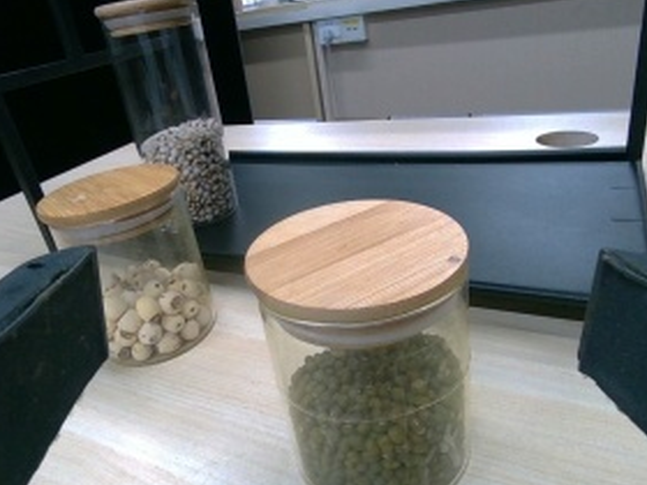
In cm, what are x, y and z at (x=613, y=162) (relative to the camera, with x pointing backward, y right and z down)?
(-43.2, 24.2, -6.7)

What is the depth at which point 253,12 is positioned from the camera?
206.6 cm

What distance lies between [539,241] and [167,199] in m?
0.232

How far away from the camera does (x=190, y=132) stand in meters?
0.381

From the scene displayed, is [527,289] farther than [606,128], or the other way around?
[606,128]

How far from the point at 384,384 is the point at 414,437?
0.084 ft

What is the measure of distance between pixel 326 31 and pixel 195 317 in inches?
77.83

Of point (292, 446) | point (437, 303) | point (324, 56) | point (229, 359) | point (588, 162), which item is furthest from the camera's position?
point (324, 56)

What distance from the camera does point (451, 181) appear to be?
436mm

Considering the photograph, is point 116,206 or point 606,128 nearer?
point 116,206

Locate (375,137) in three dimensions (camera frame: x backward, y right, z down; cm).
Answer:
(-61.2, 6.2, -12.8)

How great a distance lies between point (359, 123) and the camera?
68.5 cm

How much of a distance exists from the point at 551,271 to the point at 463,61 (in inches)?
68.97

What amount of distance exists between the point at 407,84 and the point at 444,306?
1.961 metres

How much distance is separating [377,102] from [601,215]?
1818mm

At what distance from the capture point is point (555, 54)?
5.657 feet

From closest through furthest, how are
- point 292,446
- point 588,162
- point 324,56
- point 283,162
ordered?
point 292,446
point 588,162
point 283,162
point 324,56

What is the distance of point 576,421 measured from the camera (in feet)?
0.691

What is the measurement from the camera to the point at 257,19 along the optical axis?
2.072 m

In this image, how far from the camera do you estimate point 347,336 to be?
6.14 inches

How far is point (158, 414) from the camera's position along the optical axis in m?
0.241

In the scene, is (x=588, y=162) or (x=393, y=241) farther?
(x=588, y=162)

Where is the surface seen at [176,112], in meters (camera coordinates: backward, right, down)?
(-0.371, -0.111, -0.099)
